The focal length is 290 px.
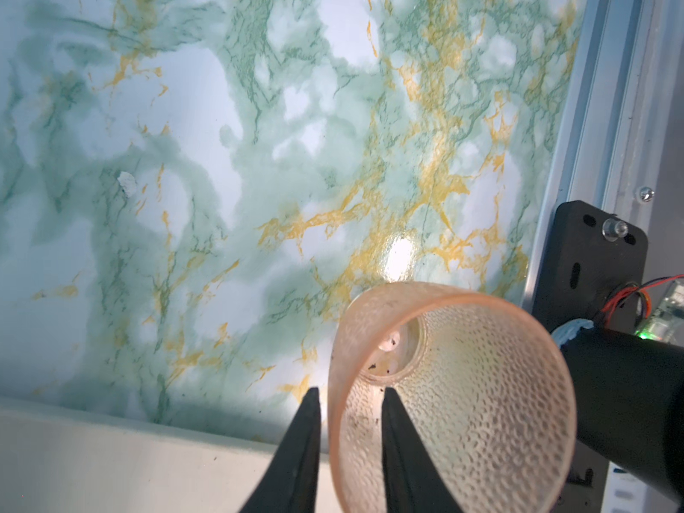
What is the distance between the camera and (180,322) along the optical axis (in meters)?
0.141

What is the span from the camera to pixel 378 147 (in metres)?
0.159

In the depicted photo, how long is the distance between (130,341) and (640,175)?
32.7 centimetres

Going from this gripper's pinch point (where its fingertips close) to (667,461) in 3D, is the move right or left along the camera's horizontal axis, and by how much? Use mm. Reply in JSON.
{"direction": "right", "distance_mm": 125}

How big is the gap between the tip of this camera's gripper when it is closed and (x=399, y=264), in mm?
83

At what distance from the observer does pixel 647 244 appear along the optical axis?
0.644ft

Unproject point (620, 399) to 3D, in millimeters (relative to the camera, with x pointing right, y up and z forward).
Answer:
(128, -61, 132)

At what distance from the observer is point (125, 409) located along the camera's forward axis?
0.137m

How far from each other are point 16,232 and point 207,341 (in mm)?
91

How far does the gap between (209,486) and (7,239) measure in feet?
0.441

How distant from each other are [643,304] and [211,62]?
292 millimetres

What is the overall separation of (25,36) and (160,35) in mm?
54

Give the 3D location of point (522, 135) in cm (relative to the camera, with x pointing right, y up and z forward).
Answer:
(11.6, 7.3, 17.7)

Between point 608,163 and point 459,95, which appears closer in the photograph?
point 459,95

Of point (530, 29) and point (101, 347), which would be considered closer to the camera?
point (101, 347)

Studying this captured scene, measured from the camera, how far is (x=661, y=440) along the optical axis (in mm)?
116

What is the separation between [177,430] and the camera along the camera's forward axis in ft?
0.456

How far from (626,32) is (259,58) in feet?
0.862

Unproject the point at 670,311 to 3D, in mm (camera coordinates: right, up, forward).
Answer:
(218, -34, 187)

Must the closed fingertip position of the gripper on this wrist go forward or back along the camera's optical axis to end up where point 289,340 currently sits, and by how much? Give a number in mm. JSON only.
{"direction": "forward", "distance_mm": 54}

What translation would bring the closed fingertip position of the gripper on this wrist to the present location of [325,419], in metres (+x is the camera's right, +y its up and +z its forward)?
(-0.010, -0.033, 0.057)

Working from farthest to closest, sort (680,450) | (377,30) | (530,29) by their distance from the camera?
(530,29)
(377,30)
(680,450)

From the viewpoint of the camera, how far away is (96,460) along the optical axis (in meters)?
0.133

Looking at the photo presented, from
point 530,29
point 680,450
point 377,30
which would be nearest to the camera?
point 680,450

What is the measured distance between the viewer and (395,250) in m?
0.161

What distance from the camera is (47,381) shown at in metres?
0.131

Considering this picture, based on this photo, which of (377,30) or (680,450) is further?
(377,30)
